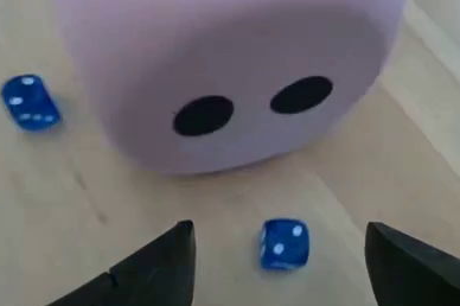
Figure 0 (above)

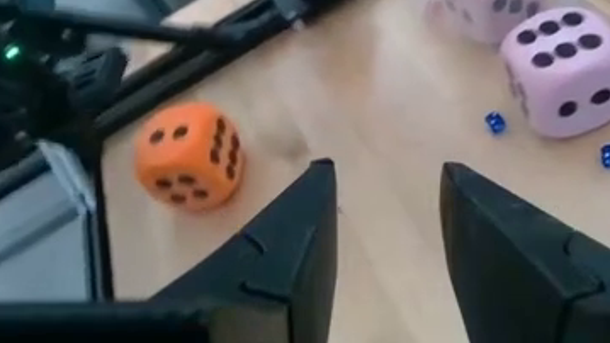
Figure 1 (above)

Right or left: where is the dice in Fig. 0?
left

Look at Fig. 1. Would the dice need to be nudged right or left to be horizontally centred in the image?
right

